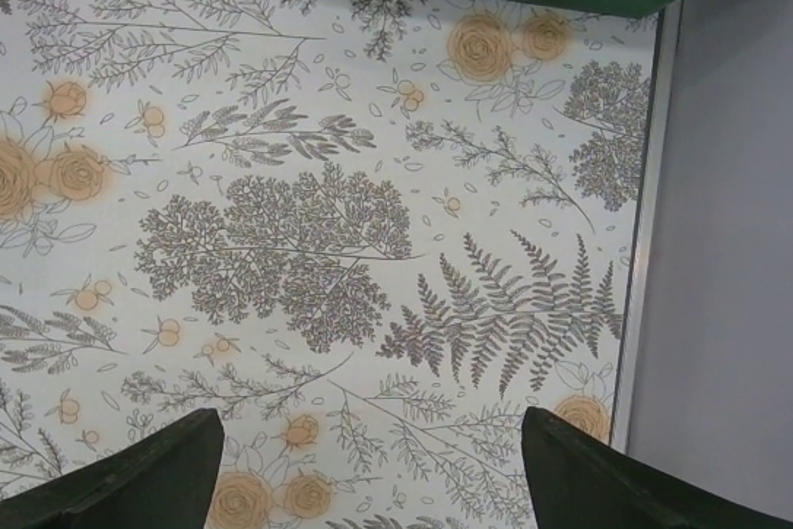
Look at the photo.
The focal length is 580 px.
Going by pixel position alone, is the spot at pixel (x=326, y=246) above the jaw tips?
yes
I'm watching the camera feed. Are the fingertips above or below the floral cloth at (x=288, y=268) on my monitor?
below
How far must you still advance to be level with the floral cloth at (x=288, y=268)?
about 164 millimetres
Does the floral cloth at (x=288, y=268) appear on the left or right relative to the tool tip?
left
